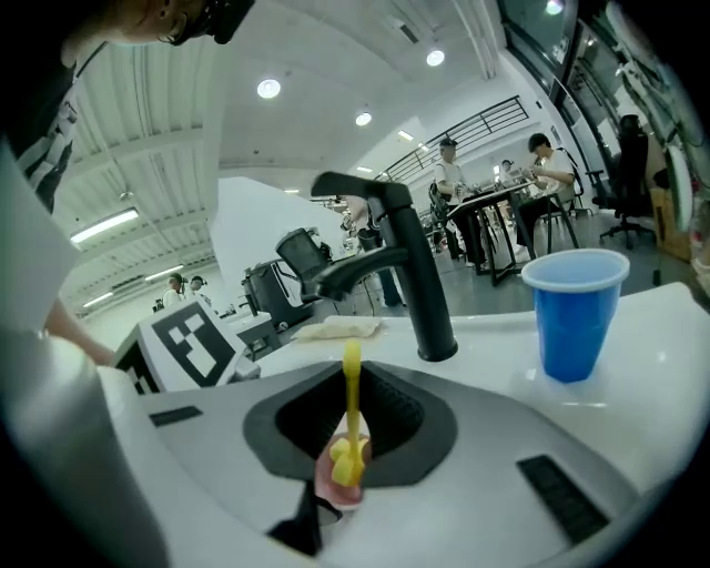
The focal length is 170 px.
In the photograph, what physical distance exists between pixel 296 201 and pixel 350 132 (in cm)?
358.8

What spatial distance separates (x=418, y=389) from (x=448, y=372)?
0.10 m

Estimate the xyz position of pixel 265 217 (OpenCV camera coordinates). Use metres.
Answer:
(-2.024, -1.351, 3.354)

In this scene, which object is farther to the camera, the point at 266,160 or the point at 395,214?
the point at 266,160

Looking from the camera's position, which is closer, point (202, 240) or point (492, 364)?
point (492, 364)

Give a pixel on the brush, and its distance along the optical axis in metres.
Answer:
(351, 392), 0.094 metres

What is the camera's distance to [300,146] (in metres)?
5.08

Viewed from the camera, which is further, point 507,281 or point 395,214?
point 507,281

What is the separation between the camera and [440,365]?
146mm

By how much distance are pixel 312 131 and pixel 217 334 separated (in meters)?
6.85

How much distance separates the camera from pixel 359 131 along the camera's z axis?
195.25 inches

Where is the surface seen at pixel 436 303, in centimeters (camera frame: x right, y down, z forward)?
(7.6, 2.4, 14.8)

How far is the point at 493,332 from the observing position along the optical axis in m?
0.14

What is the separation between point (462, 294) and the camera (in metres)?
1.40

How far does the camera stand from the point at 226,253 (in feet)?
8.23

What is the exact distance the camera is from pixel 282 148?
4.84m

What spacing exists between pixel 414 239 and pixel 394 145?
7.36 metres

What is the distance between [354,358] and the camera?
0.09 m

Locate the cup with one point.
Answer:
(330, 484)
